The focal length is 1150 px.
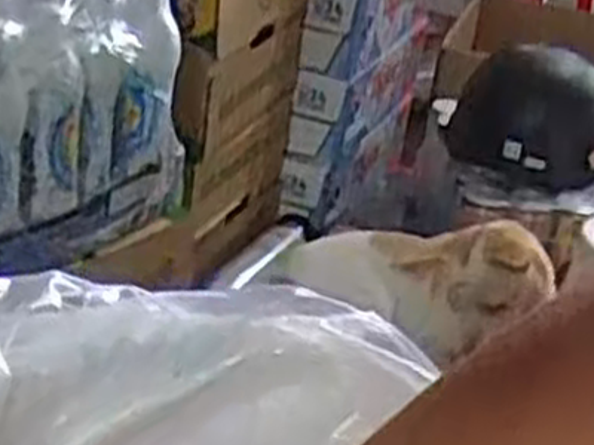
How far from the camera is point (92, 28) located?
963 mm

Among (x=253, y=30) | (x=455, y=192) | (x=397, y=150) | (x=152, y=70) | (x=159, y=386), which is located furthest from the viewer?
(x=397, y=150)

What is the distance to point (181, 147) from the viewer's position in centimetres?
110.9

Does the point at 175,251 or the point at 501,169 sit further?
the point at 501,169

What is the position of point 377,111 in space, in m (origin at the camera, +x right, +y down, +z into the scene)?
(0.115, -0.159, 1.642)

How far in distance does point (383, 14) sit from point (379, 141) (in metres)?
0.209

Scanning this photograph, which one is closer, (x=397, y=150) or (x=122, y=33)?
(x=122, y=33)

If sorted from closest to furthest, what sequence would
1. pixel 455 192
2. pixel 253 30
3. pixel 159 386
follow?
pixel 159 386 → pixel 253 30 → pixel 455 192

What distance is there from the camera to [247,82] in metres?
1.319

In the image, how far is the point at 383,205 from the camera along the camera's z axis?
1667mm

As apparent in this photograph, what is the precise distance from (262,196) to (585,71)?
1.484ft

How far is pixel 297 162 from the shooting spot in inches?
59.52

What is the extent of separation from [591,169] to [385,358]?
1141mm

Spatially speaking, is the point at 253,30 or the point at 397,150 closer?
the point at 253,30

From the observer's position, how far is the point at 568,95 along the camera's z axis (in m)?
1.488

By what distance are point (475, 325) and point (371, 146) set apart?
473 mm

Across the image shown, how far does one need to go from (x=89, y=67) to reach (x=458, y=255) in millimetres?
457

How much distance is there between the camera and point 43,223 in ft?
3.238

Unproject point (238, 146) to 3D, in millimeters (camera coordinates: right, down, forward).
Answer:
(-70, -91, 1364)

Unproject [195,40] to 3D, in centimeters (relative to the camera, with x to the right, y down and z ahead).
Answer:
(-10.3, -18.4, 115.3)

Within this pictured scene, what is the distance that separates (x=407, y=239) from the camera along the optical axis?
1280 mm

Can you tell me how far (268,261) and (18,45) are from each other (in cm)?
51.9

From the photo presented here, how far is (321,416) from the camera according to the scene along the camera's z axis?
0.408 m
